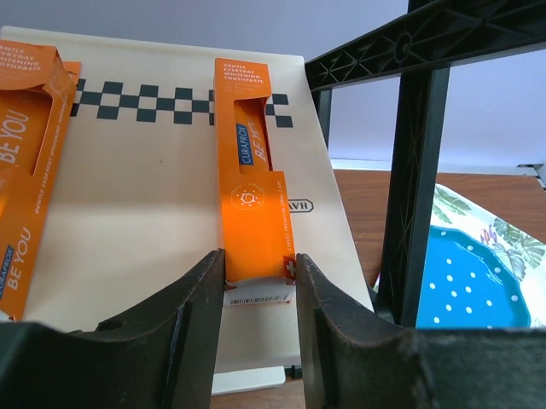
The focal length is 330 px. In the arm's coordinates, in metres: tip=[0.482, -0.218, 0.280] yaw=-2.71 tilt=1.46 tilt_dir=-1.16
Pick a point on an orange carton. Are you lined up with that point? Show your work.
Orange carton: at (257, 226)
Where the gripper would land if it went straight down: (260, 262)
Gap right in the image ~ -0.002 m
Gap up in the image ~ 0.015 m
Image right, in the arm's axes = (cos(yaw), sin(yaw)) = (cos(-2.71), sin(-2.71)) = (-0.908, -0.418)
Image up, in the arm's axes = (-sin(yaw), cos(yaw)) = (0.418, -0.908)
Move = gap right * image right + gap up * image up = -0.002 * (-0.908, -0.418) + 0.015 * (0.418, -0.908) = (0.008, -0.013) m
Target = tip + move = (0.482, -0.218) + (0.008, -0.013) = (0.490, -0.231) m
Length of the move = sqrt(0.008**2 + (-0.013)**2) = 0.015 m
Lined up (within 0.02 m)? 0.015 < 0.02, so yes
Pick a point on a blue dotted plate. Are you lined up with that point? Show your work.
Blue dotted plate: at (469, 291)
Where the gripper would land if it went straight down: (260, 262)
Gap right in the image ~ 0.324 m
Gap up in the image ~ 0.099 m (measured parallel to the ground, though from here the point appears below the landing spot)
Image right, in the arm's axes = (cos(yaw), sin(yaw)) = (cos(-2.71), sin(-2.71)) = (-0.908, -0.418)
Image up, in the arm's axes = (-sin(yaw), cos(yaw)) = (0.418, -0.908)
Move = gap right * image right + gap up * image up = 0.324 * (-0.908, -0.418) + 0.099 * (0.418, -0.908) = (-0.253, -0.225) m
Target = tip + move = (0.482, -0.218) + (-0.253, -0.225) = (0.229, -0.443) m
Length of the move = sqrt((-0.253)**2 + (-0.225)**2) = 0.339 m
Lined up (within 0.02 m)? 0.339 >= 0.02, so no
